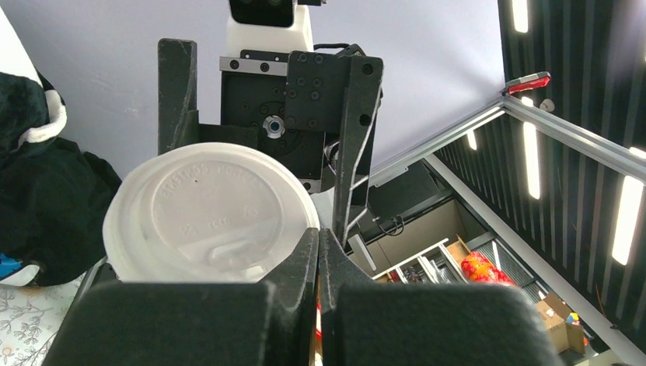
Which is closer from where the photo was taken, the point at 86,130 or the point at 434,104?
the point at 86,130

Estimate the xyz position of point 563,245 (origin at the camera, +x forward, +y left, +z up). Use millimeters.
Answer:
(3400, -2498, -644)

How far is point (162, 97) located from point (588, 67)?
2715mm

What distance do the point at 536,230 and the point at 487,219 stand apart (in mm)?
602

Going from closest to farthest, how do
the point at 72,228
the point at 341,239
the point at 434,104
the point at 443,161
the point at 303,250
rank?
the point at 303,250 < the point at 341,239 < the point at 72,228 < the point at 434,104 < the point at 443,161

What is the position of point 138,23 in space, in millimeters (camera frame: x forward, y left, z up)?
(608, 335, 290)

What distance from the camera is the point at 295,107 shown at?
0.220m

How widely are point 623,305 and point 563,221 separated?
89.0 cm

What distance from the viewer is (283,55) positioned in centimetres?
22.6

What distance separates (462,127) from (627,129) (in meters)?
1.960

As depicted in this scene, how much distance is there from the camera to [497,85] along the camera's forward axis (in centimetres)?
85.2

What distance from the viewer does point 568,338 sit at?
3.102 meters

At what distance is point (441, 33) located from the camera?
73.5 centimetres

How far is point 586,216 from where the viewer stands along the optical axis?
115.26 inches

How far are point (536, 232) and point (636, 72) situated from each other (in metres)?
2.326

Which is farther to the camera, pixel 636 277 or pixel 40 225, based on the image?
pixel 636 277

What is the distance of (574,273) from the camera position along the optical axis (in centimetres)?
349.0

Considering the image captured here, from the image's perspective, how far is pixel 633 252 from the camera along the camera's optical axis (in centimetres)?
265.2

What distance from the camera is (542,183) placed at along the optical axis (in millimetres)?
3244

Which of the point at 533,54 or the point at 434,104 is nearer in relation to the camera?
the point at 434,104

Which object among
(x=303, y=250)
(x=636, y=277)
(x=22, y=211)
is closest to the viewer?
(x=303, y=250)

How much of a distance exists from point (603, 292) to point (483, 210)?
1.488m

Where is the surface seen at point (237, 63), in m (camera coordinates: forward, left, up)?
(0.221, 0.056, 0.079)
